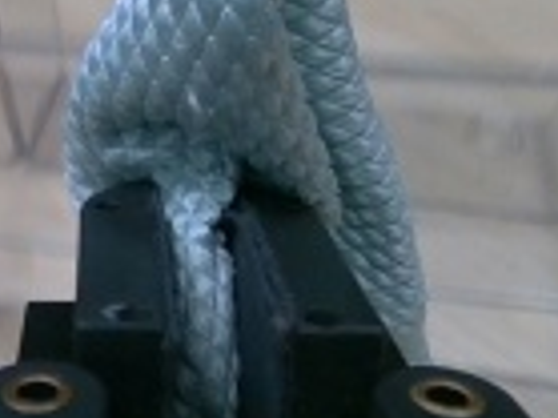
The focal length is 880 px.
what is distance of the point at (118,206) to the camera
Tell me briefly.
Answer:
Close to 9.4 cm.
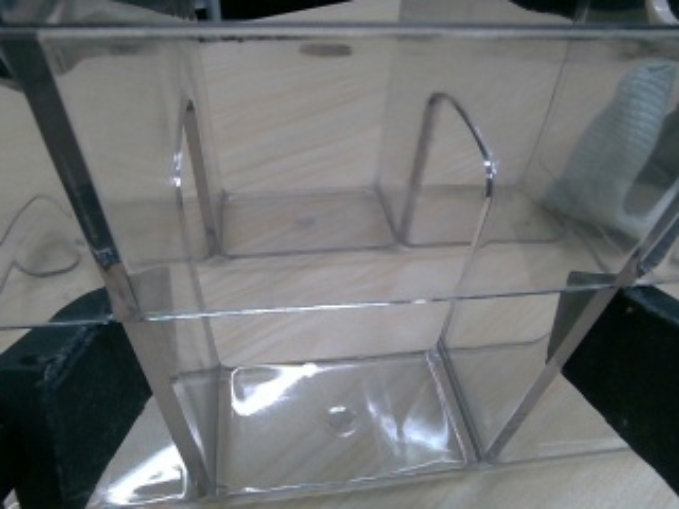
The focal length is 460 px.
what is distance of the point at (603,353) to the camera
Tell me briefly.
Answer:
Close to 8.8 cm.
